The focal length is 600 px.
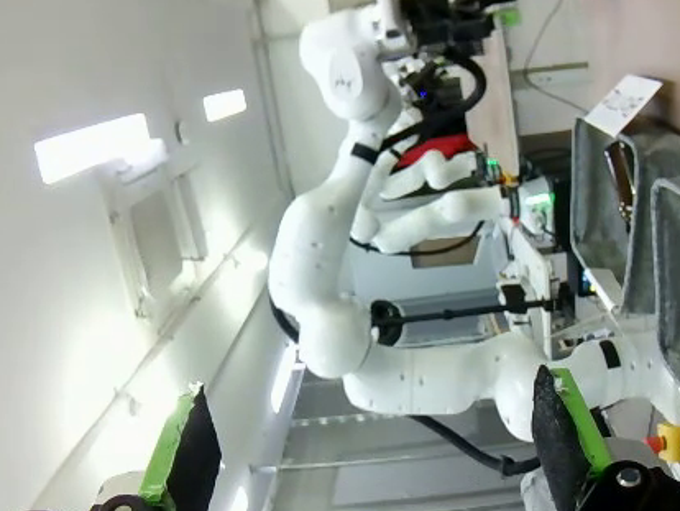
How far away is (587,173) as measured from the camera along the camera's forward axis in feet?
2.692

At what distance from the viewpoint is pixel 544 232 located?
1684 millimetres

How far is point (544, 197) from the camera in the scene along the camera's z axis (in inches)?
65.04

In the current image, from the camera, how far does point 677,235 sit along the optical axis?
545 millimetres

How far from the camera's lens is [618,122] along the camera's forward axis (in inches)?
25.85

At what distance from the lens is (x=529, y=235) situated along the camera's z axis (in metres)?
1.758

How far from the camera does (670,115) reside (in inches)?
25.83

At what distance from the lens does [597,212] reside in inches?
32.62
